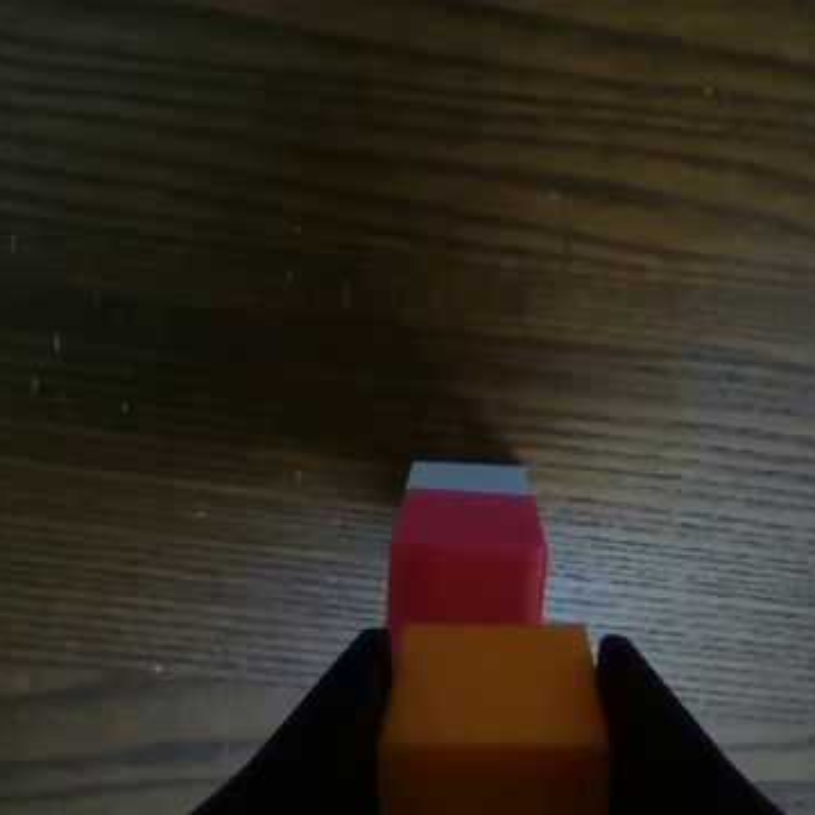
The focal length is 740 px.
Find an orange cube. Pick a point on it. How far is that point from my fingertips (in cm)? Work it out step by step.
Where the fingertips would meet: at (486, 681), depth ≈ 9.6 cm
Orange cube: at (492, 736), depth ≈ 7.8 cm
Forward = object depth - fingertip depth = 7.8 - 9.6 = -1.8 cm
Right of the fingertips ≈ 0.1 cm
Down from the fingertips ≈ -0.1 cm
Distance = sqrt(forward^2 + right^2 + down^2) = sqrt((-1.8)^2 + 0.1^2 + (-0.1)^2) = 1.8 cm
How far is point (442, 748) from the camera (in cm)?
7.7
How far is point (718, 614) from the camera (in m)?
0.18
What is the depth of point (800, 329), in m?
0.16
